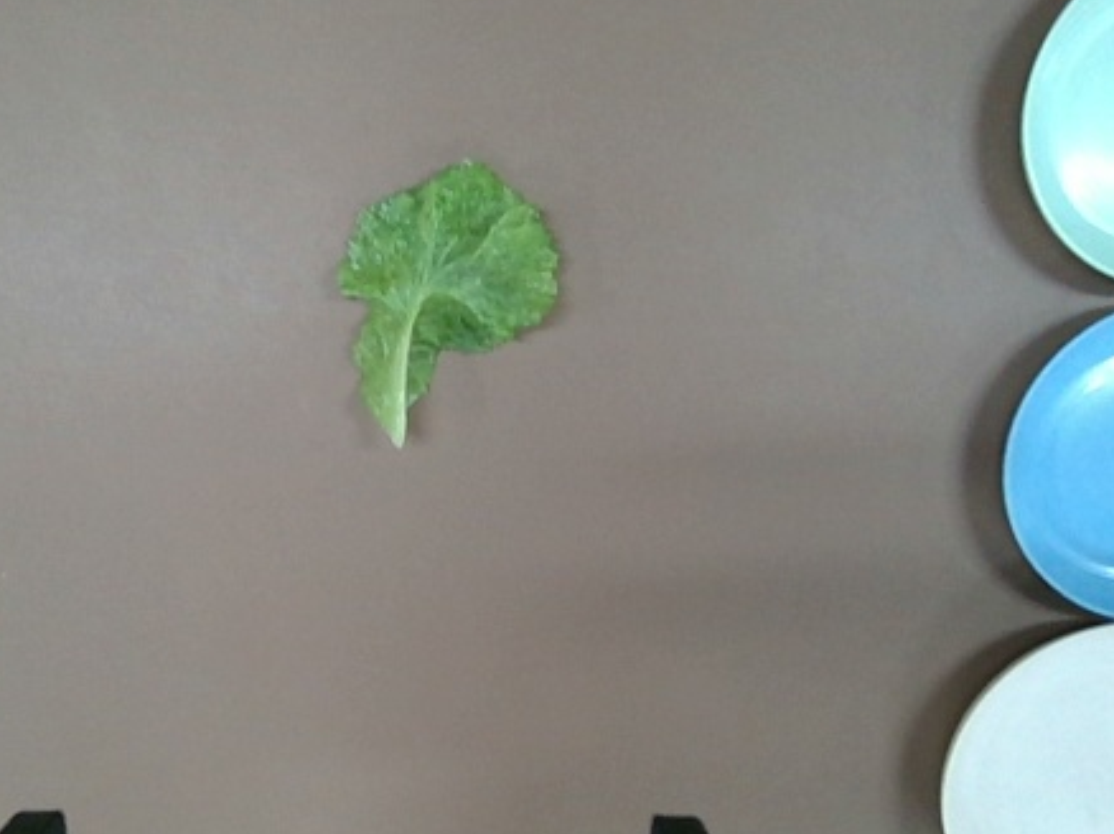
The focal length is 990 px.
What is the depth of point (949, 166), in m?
0.59
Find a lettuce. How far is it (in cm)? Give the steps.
Position in the image: (448, 260)
Edges: (354, 352), (523, 202)
Span in pixels = sqrt((523 - 354)**2 + (352 - 202)**2) = 226 px
True span ~ 13.7 cm
Distance = focal length * true span / span in pixels = 990 * 13.7 / 226 = 60.0 cm
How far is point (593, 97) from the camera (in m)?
0.59
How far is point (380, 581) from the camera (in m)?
0.64
